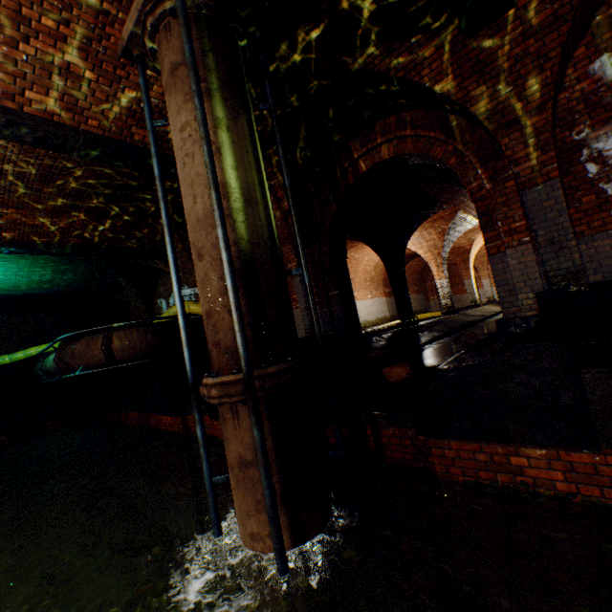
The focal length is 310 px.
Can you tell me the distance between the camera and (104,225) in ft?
26.8

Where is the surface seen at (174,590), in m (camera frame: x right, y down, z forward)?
(-3.22, 6.97, 7.50)

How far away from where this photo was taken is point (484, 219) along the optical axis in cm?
522

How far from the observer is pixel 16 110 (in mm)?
4043

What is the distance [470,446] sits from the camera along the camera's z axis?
3455mm

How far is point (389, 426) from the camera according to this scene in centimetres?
425

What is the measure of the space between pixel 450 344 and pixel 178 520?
9.15 meters

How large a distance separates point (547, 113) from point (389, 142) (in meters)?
2.62

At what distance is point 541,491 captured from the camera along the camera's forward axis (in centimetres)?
304

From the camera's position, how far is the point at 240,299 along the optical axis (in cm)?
311

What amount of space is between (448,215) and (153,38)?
41.8 feet

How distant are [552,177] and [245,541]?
6047 mm

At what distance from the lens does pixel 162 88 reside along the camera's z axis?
444 centimetres

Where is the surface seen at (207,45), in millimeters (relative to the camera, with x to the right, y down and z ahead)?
(-1097, -2887, 3391)

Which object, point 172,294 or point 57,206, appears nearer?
point 57,206

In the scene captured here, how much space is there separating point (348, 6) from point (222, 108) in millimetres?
2164

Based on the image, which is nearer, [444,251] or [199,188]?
[199,188]

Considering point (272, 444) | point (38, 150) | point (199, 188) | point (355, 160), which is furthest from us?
point (355, 160)

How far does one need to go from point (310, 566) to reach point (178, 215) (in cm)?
850

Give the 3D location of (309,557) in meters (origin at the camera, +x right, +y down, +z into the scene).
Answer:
(0.03, 2.41, 2.94)

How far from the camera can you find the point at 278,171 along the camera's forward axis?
6703 mm

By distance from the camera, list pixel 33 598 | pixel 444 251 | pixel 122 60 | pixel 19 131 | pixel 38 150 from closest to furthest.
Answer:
pixel 122 60 → pixel 19 131 → pixel 38 150 → pixel 33 598 → pixel 444 251

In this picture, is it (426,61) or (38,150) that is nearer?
(426,61)
